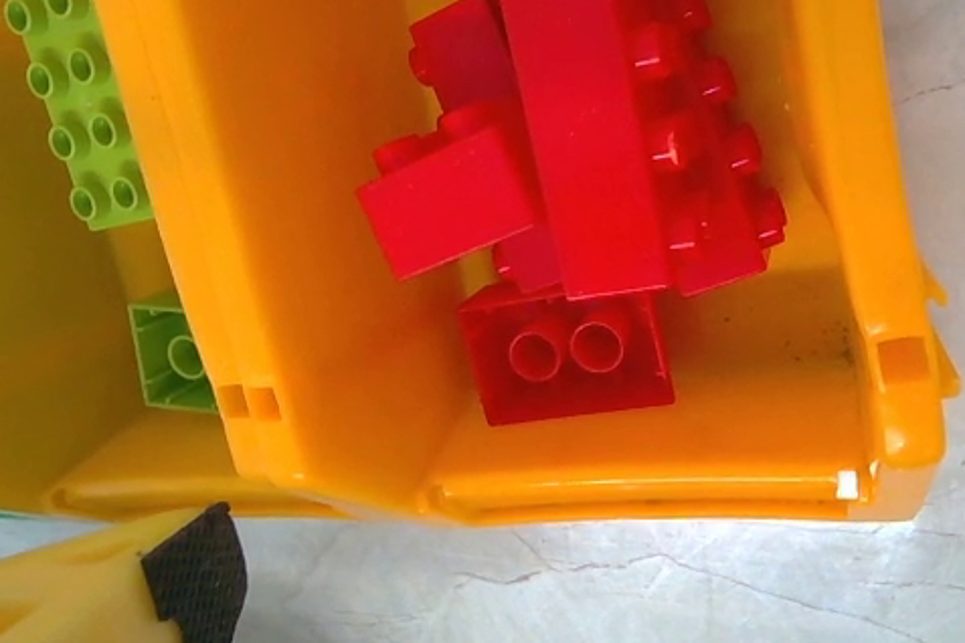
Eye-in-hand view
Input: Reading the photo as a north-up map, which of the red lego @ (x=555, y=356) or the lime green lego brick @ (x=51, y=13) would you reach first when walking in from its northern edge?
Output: the lime green lego brick
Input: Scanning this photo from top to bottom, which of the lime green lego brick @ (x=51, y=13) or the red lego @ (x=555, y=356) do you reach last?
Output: the red lego
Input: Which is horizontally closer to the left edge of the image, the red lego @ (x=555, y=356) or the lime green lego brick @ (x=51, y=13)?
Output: the lime green lego brick
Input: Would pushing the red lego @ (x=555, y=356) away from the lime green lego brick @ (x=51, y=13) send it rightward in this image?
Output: yes
